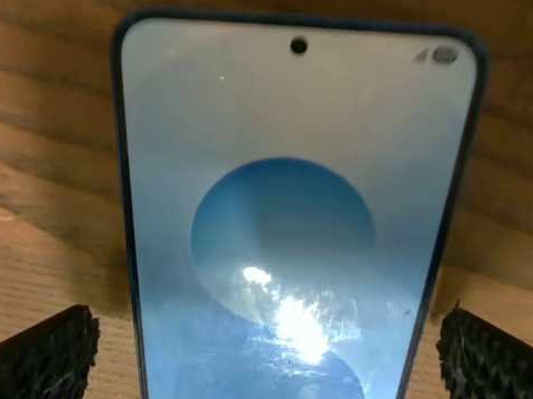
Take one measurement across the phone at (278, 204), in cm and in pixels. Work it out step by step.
Real span ≈ 7.6 cm
Endpoints: (124, 204), (453, 204)
Span in pixels = 453 - 124 = 329 px
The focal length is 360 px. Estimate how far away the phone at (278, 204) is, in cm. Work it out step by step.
Distance from the camera = focal length · real span / span in pixels = 360 · 7.6 / 329 = 8.3 cm
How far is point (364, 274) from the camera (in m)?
0.089
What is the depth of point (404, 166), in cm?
8.0
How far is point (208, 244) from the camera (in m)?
0.087
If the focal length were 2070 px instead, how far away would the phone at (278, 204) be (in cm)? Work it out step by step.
Distance from the camera = focal length · real span / span in pixels = 2070 · 7.6 / 329 = 47.8 cm
